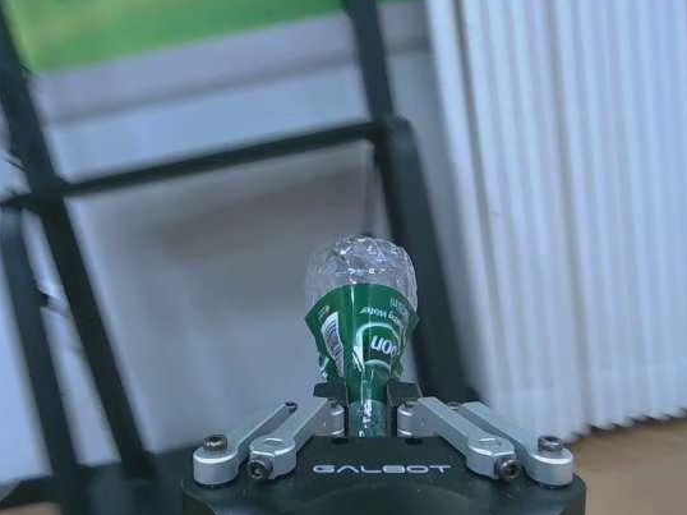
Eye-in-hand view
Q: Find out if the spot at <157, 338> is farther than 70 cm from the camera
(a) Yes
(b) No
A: a
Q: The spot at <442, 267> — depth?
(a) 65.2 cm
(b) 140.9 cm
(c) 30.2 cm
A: a
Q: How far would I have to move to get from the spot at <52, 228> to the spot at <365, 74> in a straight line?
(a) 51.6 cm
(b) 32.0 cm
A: a
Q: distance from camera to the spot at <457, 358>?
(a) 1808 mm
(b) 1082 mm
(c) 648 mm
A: c
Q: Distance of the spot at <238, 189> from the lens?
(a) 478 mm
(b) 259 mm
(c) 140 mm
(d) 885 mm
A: d
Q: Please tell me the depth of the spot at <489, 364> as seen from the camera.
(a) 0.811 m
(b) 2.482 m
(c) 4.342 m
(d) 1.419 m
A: a
